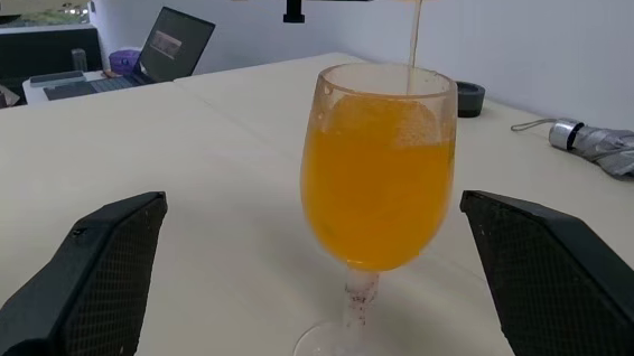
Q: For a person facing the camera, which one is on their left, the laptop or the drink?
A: the drink
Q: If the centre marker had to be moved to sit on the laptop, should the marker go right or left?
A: left
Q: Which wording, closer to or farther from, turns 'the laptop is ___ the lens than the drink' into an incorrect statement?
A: closer to
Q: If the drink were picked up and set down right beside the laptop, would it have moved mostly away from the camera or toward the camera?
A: away from the camera
